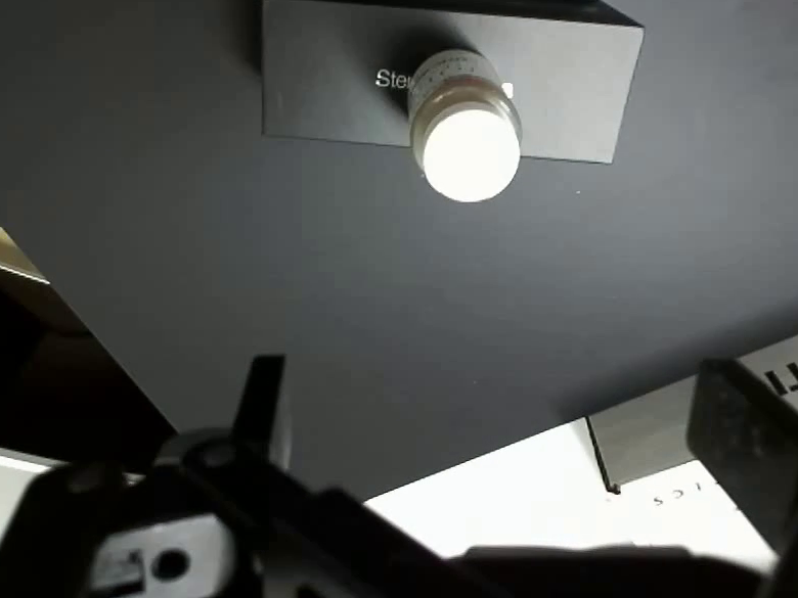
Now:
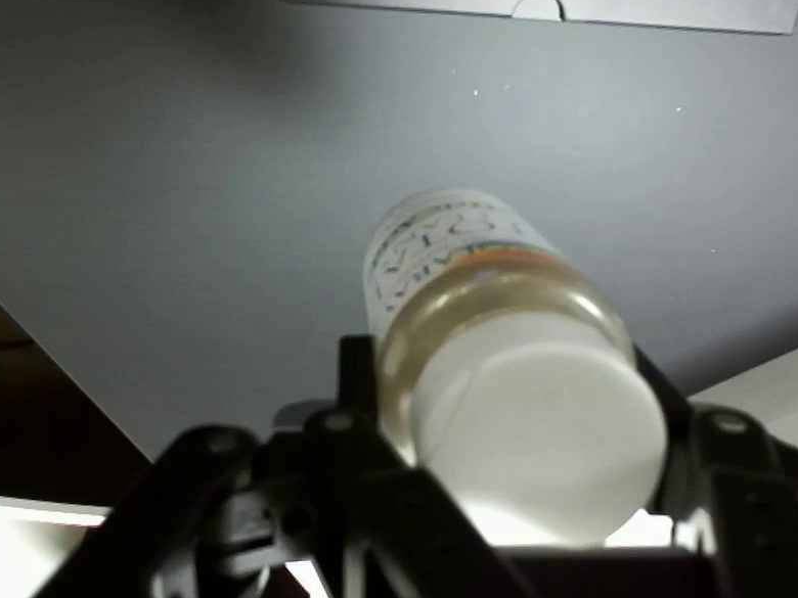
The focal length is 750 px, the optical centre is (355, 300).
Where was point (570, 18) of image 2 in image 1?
hidden
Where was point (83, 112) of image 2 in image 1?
[140, 182]
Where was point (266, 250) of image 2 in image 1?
[270, 283]
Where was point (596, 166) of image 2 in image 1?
[518, 231]
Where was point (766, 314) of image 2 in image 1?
[662, 348]
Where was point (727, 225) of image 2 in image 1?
[624, 278]
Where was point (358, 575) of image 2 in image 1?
on the gripper
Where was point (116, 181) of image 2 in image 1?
[162, 230]
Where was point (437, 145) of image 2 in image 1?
[396, 212]
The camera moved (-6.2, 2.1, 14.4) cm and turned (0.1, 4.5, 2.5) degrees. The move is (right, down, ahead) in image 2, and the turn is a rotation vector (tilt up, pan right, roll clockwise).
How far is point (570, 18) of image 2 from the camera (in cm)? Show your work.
Match in image 1: hidden, so can't triangulate
Estimated depth ~ 28.8 cm
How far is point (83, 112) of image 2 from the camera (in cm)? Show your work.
Match in image 1: (140, 182)
Lens distortion: small
With the camera's turn undone = (140, 182) rotated by (-0.1, -4.5, -2.5) degrees = (70, 191)
Parallax in y = 191 - 112 = 79 px
Pixels from centre = 191 - 300 = -109 px
Depth = (focal length * move down - pixels from centre * move ahead) / parallax = (750 * 2.1 - (-109) * 14.4) / 79 = (1575 - (-1569.6)) / 79 = 3144.6 / 79 = 39.8 cm
